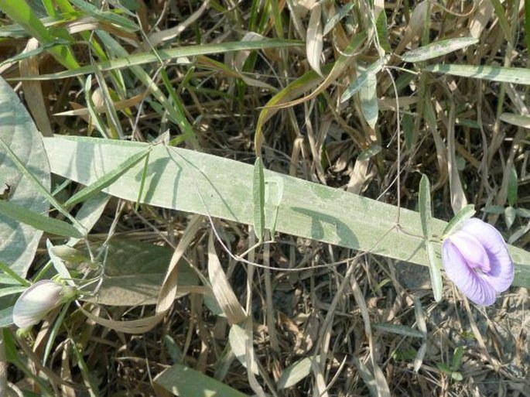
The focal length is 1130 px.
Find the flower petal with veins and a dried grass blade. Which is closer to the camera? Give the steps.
Flower petal with veins: pixel (478, 261), depth ~ 42.3 cm
Dried grass blade: pixel (35, 90), depth ~ 53.8 cm
Comparison: 42.3 < 53.8
Closer: flower petal with veins
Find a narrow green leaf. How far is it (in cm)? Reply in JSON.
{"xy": [165, 56], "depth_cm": 50.9}
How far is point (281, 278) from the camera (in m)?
0.567
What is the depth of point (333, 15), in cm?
50.0
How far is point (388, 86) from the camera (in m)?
0.524
